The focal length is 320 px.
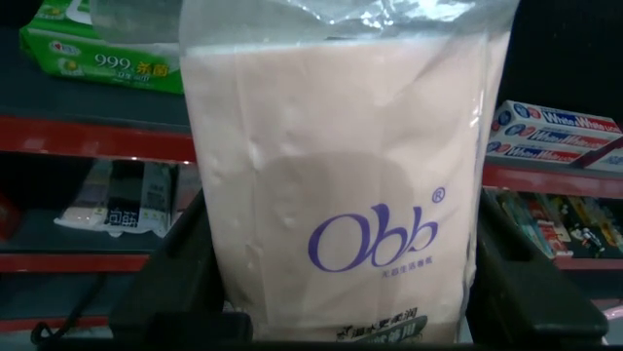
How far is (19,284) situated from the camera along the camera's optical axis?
3.052 feet

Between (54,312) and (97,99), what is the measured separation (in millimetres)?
892

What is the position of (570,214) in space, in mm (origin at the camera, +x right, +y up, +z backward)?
(618, -93, -749)

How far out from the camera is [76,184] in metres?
0.715

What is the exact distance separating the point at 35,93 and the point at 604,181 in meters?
0.727

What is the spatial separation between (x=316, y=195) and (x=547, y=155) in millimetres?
463

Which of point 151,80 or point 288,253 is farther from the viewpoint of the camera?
point 151,80

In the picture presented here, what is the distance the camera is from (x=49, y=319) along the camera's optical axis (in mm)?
918

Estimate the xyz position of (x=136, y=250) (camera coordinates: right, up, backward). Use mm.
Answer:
(-370, -161, -689)

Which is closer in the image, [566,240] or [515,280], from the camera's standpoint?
[515,280]

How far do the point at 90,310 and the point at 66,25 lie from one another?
3.037 ft

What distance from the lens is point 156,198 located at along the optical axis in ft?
2.384

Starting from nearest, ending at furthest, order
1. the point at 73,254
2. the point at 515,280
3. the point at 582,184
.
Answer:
the point at 515,280 → the point at 582,184 → the point at 73,254

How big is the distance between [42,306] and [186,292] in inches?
46.63

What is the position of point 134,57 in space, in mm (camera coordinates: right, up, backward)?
(-195, 133, -359)

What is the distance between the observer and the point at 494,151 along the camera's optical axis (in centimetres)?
40.0

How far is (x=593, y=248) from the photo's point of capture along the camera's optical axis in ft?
2.343

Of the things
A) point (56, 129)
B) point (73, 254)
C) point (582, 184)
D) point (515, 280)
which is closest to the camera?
point (515, 280)

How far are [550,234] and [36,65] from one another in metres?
0.955

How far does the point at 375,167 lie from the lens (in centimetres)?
6.8

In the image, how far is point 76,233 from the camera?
0.676 m

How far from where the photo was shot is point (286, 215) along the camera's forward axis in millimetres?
72
